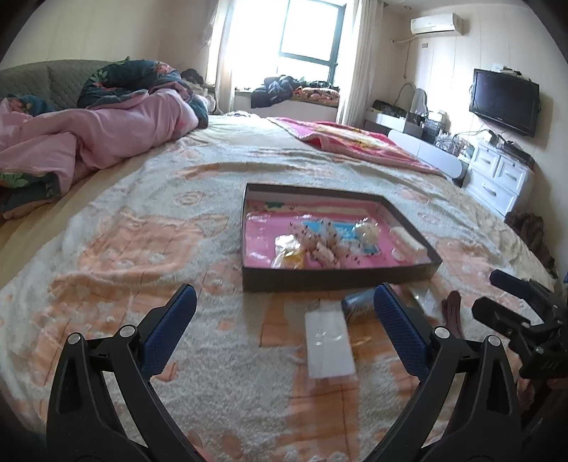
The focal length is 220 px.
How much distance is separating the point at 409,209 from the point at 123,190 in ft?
2.337

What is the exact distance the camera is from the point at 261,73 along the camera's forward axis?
257.7 cm

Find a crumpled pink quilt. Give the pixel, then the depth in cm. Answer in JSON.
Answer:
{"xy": [107, 132], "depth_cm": 44.8}

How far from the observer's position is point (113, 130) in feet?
1.541

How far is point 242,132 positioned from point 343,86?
2288 millimetres

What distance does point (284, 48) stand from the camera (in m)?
2.536

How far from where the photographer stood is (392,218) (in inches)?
16.30

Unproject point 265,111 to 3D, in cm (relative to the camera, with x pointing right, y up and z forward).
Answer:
(-22.4, 146.5, 250.9)

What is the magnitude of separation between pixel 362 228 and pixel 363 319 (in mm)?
163

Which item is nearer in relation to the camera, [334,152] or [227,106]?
[334,152]

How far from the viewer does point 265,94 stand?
94.64 inches

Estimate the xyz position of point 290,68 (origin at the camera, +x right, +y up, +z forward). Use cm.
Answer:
(10.9, 238.0, 268.0)

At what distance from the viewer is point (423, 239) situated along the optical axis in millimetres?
325

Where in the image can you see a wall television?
(504, 101)

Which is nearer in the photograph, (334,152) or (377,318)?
(377,318)

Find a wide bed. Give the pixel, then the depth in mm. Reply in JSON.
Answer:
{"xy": [142, 227], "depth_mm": 314}

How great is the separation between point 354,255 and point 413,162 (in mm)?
954

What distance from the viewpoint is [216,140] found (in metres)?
0.839

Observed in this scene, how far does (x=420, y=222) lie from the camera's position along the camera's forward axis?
0.453 m

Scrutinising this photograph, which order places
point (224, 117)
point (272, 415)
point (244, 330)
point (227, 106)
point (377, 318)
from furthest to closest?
1. point (227, 106)
2. point (224, 117)
3. point (377, 318)
4. point (244, 330)
5. point (272, 415)
